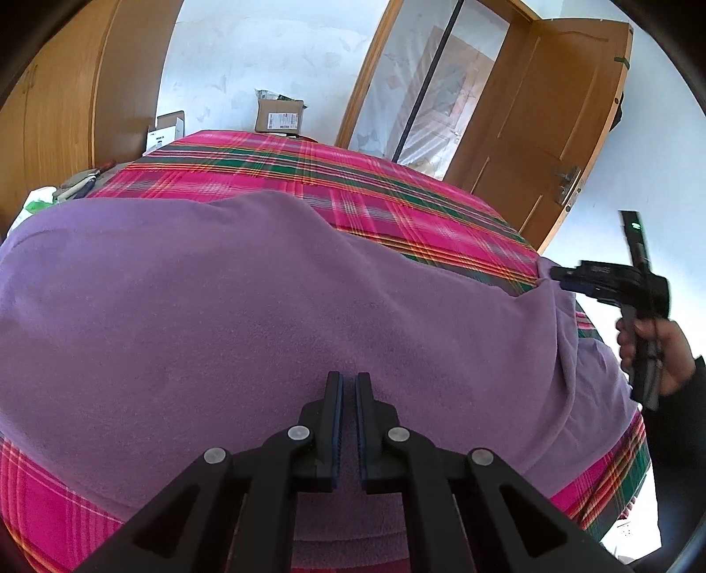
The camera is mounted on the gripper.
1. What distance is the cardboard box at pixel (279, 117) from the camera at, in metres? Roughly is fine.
0.91 m
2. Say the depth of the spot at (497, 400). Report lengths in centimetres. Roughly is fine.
14 cm
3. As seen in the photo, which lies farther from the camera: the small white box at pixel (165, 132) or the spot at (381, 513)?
the small white box at pixel (165, 132)
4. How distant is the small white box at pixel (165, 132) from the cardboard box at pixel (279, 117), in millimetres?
535 mm
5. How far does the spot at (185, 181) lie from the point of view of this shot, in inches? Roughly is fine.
10 in
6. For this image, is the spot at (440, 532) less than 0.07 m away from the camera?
yes
